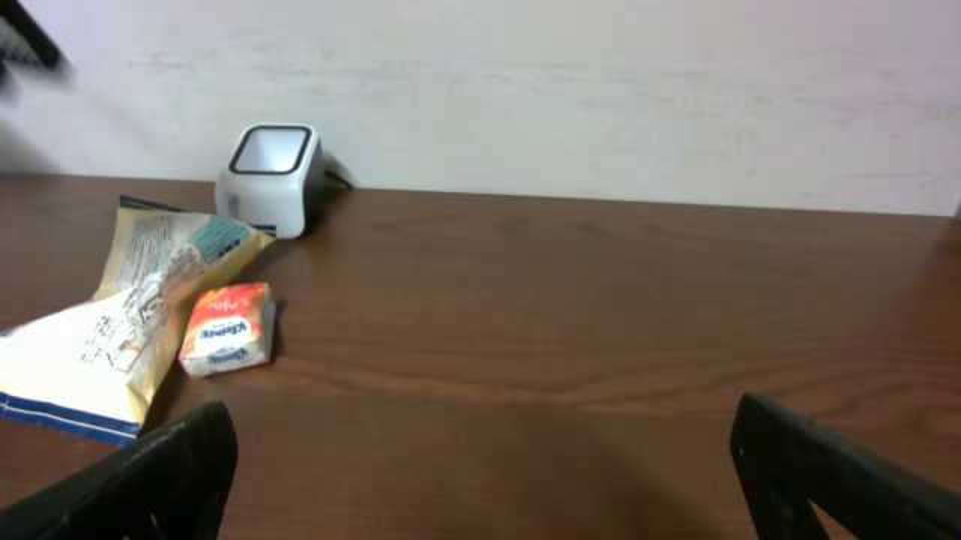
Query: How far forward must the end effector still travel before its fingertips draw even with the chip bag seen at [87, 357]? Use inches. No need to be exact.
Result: The chip bag seen at [87, 357]: 6 inches.
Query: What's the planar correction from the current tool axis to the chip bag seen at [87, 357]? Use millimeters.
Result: Go 227 millimeters left and 93 millimeters down.
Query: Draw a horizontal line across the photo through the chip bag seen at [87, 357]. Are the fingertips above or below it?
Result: In the photo, the fingertips are below the chip bag seen at [87, 357].
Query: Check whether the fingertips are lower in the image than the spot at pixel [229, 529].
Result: No.
